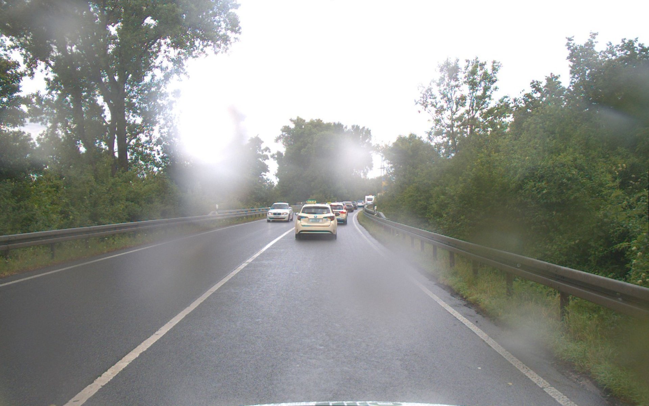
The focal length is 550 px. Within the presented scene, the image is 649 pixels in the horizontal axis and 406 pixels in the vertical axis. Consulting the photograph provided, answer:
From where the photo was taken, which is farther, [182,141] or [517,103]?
[182,141]

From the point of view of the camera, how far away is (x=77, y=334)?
6340 mm

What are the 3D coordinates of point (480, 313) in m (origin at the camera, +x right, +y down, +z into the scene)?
(2.12, 1.53, 7.70)

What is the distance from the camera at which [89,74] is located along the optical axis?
41.1 m

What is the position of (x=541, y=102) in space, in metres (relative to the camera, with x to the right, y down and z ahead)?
(7.82, -3.42, 20.20)

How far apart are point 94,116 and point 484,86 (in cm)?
2850

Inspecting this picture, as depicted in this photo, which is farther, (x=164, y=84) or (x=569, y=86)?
(x=164, y=84)

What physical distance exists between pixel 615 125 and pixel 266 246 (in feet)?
36.5

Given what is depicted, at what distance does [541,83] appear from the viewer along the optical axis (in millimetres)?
20712

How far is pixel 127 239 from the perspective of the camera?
19836 millimetres

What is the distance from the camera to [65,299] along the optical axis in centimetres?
840

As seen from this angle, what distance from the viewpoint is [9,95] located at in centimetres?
1780

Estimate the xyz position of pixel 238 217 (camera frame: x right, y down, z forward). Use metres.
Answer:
(-7.02, 1.32, 41.86)

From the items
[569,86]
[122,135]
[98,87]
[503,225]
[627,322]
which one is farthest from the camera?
[122,135]

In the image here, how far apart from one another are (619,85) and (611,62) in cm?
58

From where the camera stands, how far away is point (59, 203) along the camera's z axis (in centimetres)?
2052

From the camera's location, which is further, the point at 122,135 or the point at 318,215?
the point at 122,135

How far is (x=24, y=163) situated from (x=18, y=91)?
320 cm

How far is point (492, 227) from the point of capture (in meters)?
13.1

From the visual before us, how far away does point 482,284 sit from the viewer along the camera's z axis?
375 inches

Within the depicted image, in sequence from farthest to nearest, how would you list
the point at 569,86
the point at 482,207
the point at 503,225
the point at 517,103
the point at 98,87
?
the point at 98,87
the point at 517,103
the point at 569,86
the point at 482,207
the point at 503,225

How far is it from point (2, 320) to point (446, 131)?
112 feet

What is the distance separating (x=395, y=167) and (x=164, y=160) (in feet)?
74.6
